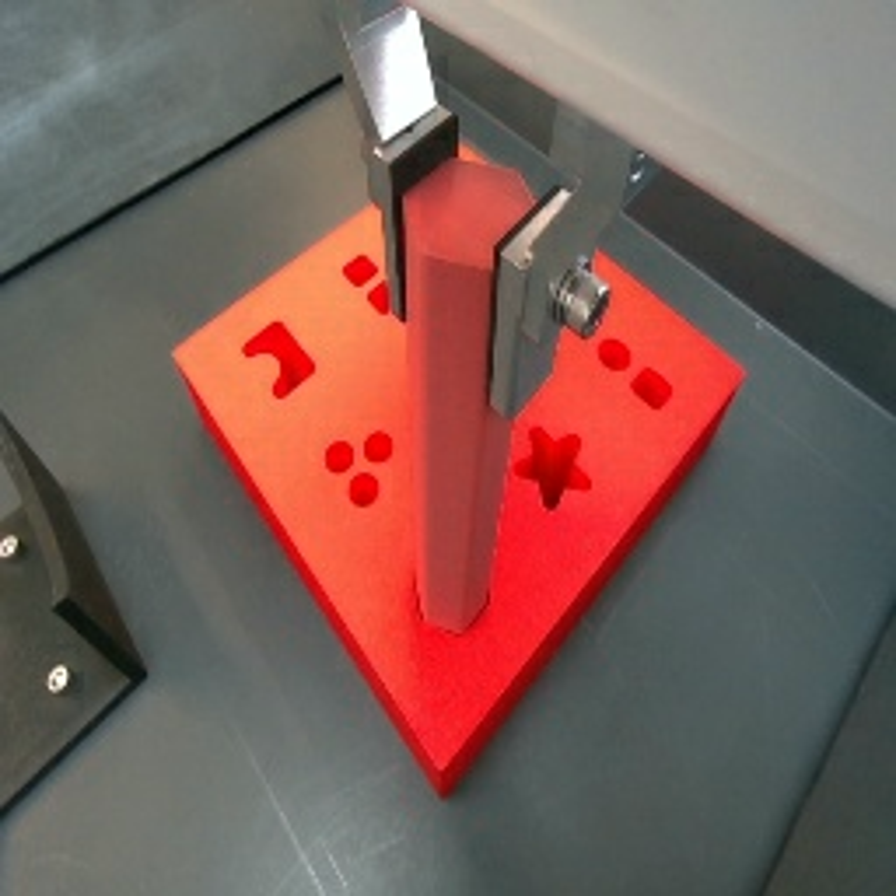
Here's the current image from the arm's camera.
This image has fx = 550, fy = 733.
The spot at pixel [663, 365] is 5.1 cm above the table.
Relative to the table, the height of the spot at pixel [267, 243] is 0.0 cm.
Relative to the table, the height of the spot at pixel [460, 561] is 10.4 cm.
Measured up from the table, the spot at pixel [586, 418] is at 5.1 cm.
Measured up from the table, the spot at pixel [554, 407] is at 5.1 cm.
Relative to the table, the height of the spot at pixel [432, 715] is 5.0 cm.
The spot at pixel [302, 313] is 5.1 cm above the table.
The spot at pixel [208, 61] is 4.1 cm above the table.
